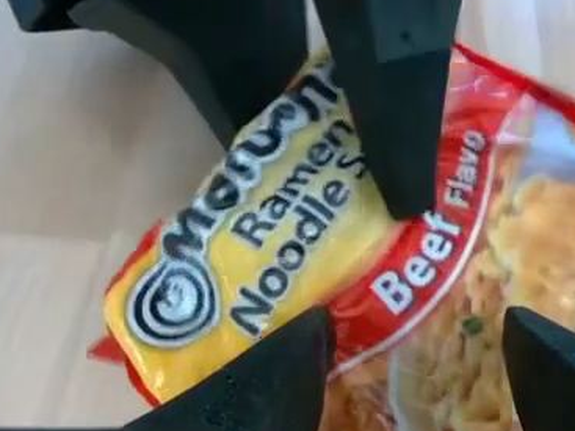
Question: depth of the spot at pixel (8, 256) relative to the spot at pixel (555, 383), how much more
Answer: 9.1 cm

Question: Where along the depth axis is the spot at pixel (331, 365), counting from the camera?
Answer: 10.3 cm

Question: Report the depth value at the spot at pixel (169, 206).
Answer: 16.9 cm

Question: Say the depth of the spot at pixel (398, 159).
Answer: 10.4 cm

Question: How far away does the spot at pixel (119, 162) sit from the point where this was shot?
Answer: 17.8 cm

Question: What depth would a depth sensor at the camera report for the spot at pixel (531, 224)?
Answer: 10.9 cm

